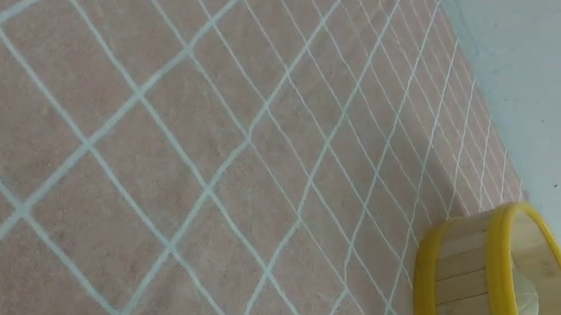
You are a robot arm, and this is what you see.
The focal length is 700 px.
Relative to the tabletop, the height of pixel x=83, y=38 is 0.000 m.
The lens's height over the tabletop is 0.180 m.
